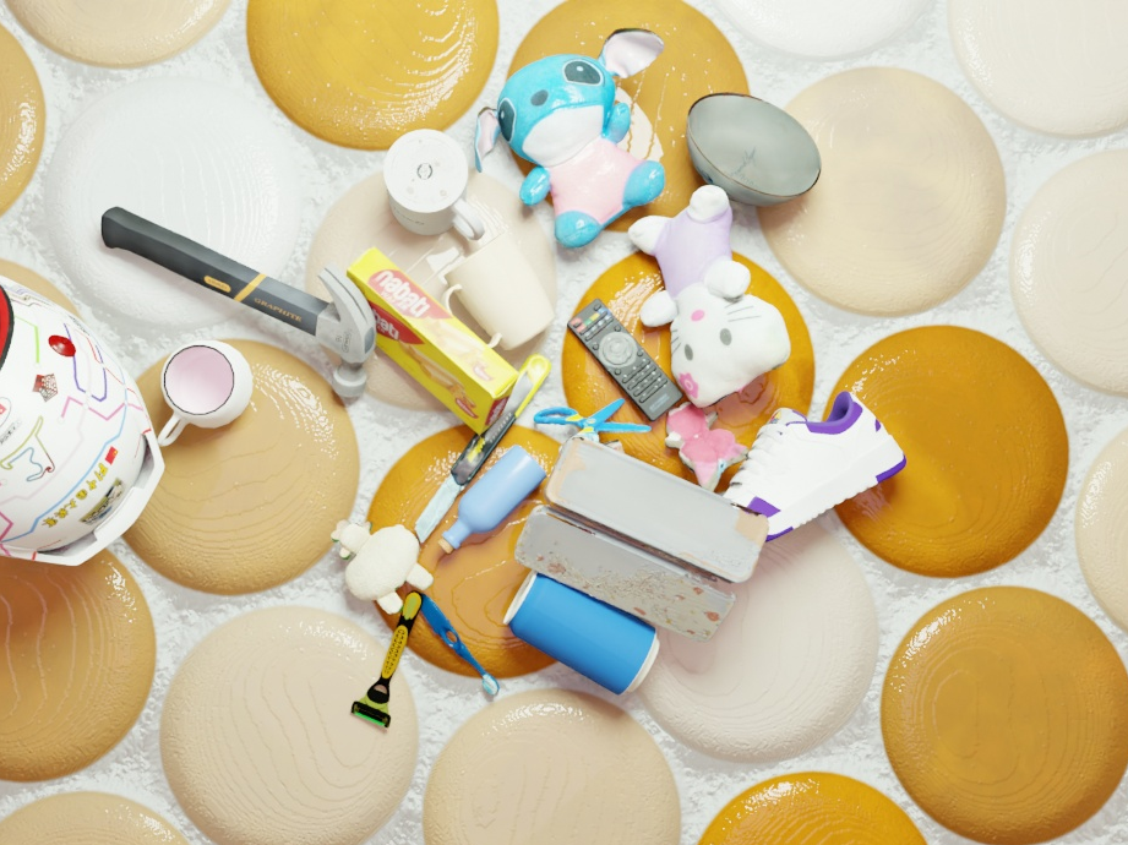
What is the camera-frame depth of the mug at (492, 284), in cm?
115.2
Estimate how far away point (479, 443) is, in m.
1.167
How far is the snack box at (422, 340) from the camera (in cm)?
113.5
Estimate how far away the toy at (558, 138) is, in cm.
115.9
